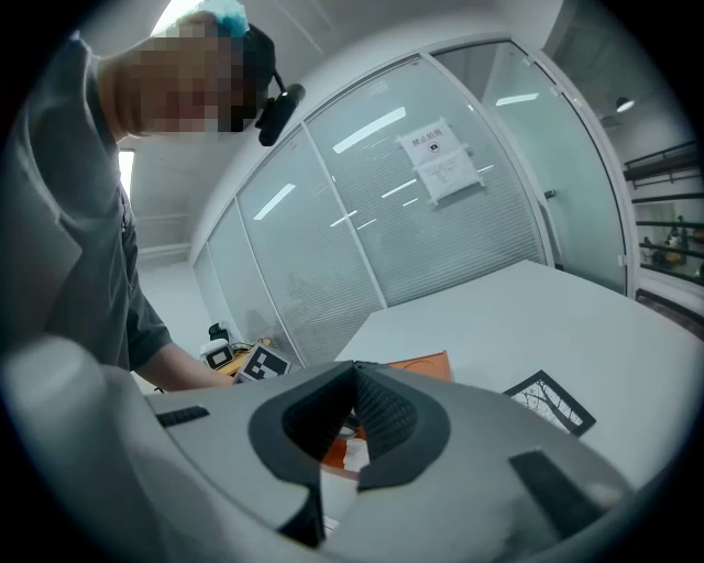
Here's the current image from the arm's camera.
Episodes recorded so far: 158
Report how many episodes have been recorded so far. So far, 158 episodes have been recorded.
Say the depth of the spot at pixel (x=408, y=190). Roughly 90 centimetres.
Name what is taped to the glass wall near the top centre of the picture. A white paper sign
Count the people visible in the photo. One person
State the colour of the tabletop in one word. White
